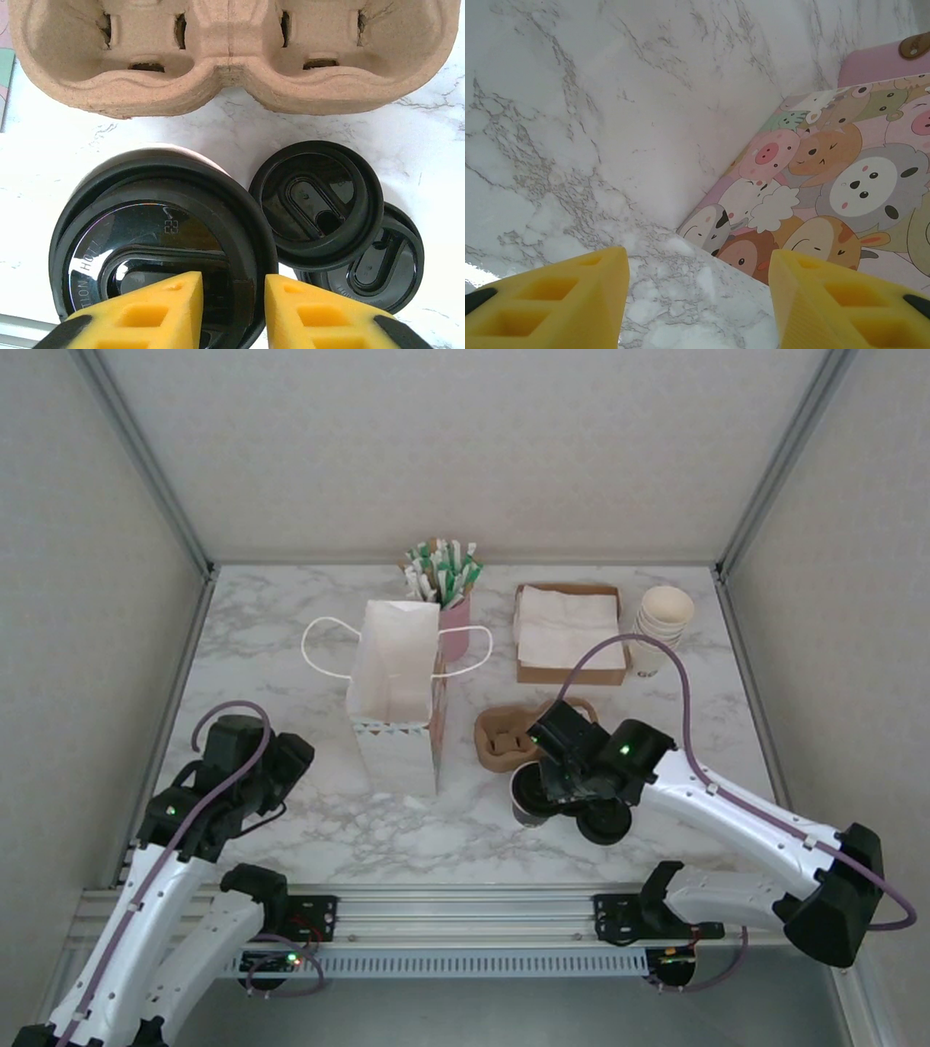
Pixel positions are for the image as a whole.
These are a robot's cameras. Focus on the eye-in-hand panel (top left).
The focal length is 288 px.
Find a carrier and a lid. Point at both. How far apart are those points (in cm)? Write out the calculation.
Carrier: at (225, 51), depth ≈ 14.7 cm
Lid: at (144, 233), depth ≈ 9.9 cm
Offset in the image plane ≈ 8.8 cm
Depth offset = 14.7 − 9.9 = 4.8 cm
Total distance = √(offset in the image plane² + depth offset²) = √(8.8² + 4.8²) = 10.0 cm
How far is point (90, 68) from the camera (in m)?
0.17
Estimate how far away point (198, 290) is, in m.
0.09
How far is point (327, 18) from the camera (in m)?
0.17
